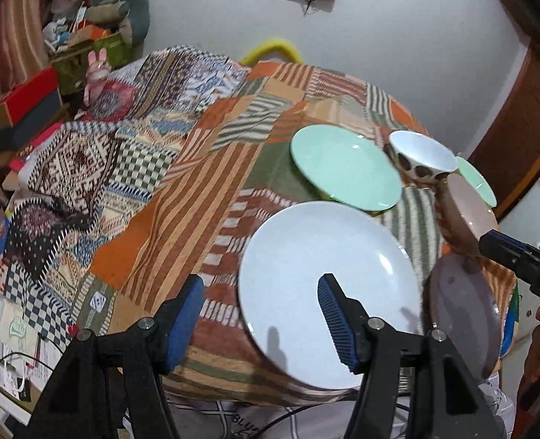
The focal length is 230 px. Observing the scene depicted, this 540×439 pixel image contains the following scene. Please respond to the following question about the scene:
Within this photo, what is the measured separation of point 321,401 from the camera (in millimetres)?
153

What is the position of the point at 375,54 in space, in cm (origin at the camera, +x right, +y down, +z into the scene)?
(73.3, -112.7, 113.6)

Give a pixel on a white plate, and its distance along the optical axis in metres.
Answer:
(298, 264), 0.217 metres

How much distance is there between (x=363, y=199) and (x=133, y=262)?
0.318 meters

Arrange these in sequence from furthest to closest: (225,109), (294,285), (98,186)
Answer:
(225,109), (98,186), (294,285)

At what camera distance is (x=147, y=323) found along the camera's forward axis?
0.072 metres

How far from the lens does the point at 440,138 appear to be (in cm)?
164.2

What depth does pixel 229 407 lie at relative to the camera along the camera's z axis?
0.186 metres

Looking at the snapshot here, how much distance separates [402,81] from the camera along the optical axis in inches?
49.89

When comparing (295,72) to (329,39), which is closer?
(295,72)

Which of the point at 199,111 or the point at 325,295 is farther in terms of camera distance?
the point at 199,111

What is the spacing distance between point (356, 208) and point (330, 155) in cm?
11.1

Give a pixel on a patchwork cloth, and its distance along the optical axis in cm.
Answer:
(172, 188), 31.6 cm

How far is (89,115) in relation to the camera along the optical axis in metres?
0.501

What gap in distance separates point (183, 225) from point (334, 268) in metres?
0.179

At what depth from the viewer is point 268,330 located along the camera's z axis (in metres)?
0.167

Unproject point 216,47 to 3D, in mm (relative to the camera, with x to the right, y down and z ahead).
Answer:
(-333, -1111, 1143)

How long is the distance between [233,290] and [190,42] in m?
1.579

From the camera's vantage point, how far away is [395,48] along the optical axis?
1064mm
